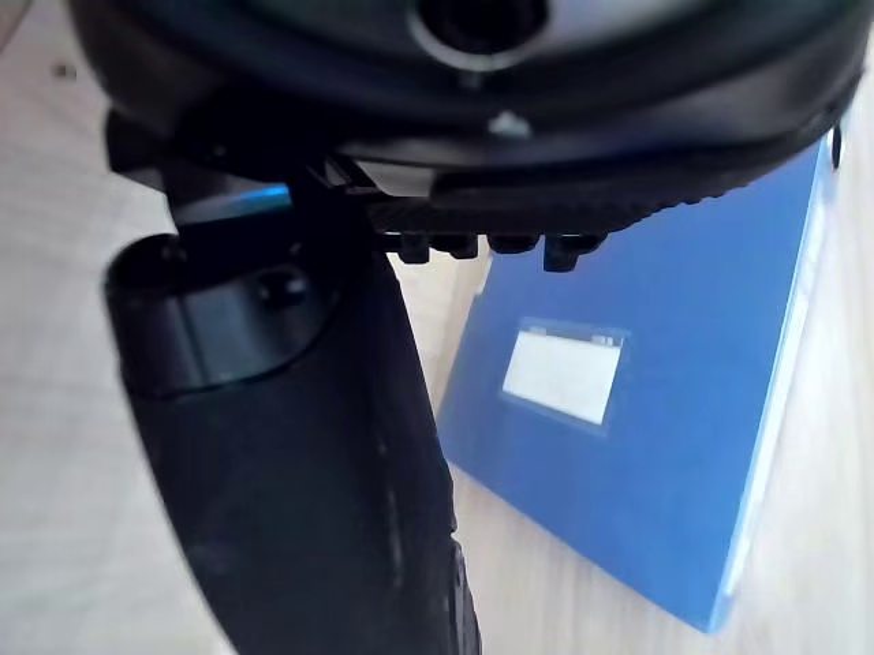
width check, the white label near 563,374 vs 6 centimetres: is it wider
Return a boolean.
Answer: False
Is the white label near 563,374 or is the folder near 671,452 the farther one from the camera?
Answer: The white label.
